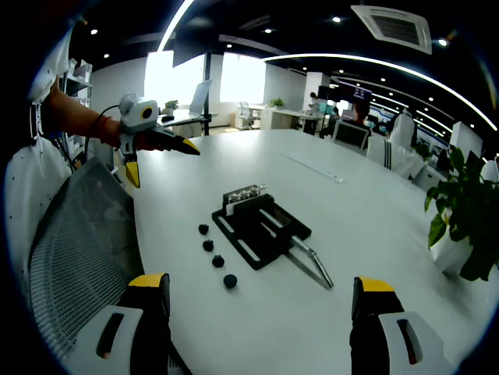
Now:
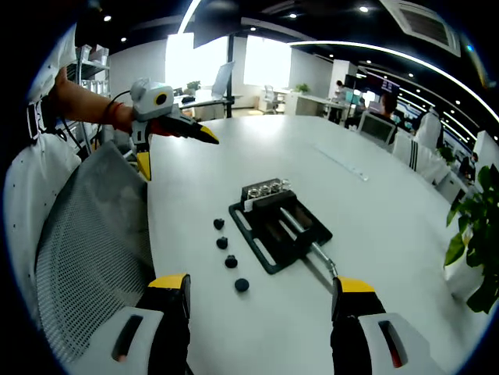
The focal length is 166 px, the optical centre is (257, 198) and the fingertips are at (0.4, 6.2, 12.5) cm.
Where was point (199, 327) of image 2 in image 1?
[190, 325]
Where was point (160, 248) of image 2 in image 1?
[148, 252]
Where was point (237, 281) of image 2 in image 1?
[226, 277]
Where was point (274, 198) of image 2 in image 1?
[253, 201]
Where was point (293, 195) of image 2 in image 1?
[271, 198]
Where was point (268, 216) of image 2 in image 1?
[249, 218]
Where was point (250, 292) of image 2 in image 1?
[238, 288]
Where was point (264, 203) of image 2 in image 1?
[244, 206]
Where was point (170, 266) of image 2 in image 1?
[159, 269]
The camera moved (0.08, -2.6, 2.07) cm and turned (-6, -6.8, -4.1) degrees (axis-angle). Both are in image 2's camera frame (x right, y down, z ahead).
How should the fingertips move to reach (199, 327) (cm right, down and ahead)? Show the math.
Same point in image 1: (190, 325)
Lens distortion: too large to triangulate
Estimated depth ≈ 15.1 cm
Right of the camera ≈ -7.2 cm
Down from the camera ≈ 16.0 cm
Offset = (right, down, depth) − fingertips = (-7.2, 16.0, 15.1) − (0.4, 6.2, 12.5) = (-7.6, 9.8, 2.6) cm
If I closed now, would that point be between the fingertips? no
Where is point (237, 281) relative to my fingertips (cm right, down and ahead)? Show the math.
Same point in image 1: (226, 277)
Lens distortion: small
Corrected for the turn = (226, 277) rotated by (6, 6.8, 4.1) degrees = (242, 254)
Disparity in y = 254 − 281 = -27 px
Pixels from centre = 254 − 198 = 56 px
Depth = (focal length × move down − pixels from centre × move ahead) / disparity = (166 × (-2.6) − 56 × 2.07) / (-27) = (-431.6 − 115.92) / (-27) = -547.52 / (-27) = 20.3 cm
Right of the camera ≈ -2.6 cm
Down from the camera ≈ 11.1 cm
Offset = (right, down, depth) − fingertips = (-2.6, 11.1, 20.3) − (0.4, 6.2, 12.5) = (-3.0, 4.9, 7.8) cm
If I closed now, would that point be between the fingertips? no
